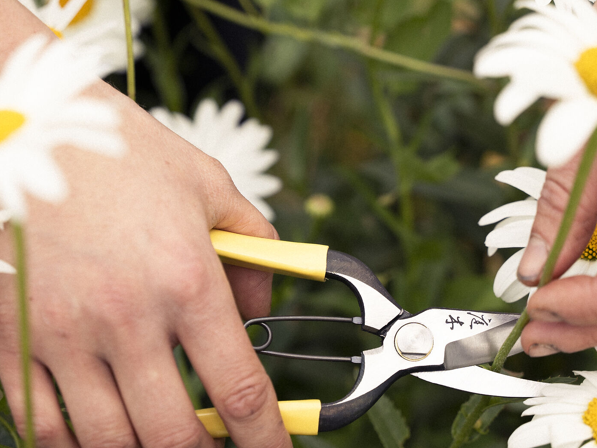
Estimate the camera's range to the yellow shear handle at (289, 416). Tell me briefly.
36.5 centimetres from the camera.
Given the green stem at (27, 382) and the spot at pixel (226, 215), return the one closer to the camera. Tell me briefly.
The green stem at (27, 382), it seems.
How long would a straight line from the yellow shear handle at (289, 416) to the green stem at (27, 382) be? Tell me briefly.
Looks like 13.5 centimetres.
